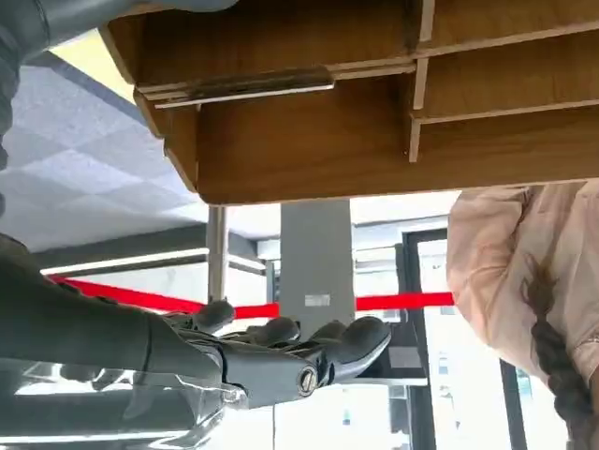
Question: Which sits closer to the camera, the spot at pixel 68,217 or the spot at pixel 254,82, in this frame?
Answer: spot at pixel 254,82

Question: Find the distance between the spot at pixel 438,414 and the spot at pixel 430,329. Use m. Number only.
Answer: 0.67

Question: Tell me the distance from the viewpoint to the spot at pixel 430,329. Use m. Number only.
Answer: 3.48

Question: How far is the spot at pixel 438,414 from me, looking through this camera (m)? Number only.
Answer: 3.32

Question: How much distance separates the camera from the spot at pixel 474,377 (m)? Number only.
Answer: 3.34

